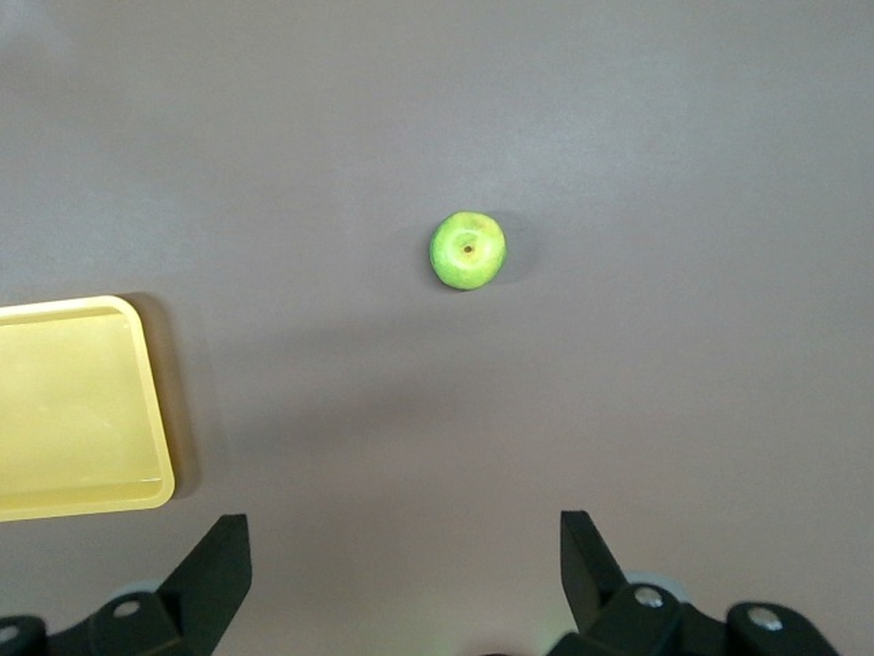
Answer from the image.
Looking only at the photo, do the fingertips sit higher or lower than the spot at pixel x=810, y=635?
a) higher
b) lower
a) higher
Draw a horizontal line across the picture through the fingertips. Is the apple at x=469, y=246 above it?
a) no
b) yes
b) yes
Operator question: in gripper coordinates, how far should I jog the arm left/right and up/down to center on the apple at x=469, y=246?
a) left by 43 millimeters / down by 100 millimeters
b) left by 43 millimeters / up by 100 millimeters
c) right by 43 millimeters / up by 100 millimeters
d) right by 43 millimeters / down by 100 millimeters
c) right by 43 millimeters / up by 100 millimeters
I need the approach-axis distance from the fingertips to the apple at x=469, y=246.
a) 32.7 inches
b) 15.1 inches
b) 15.1 inches
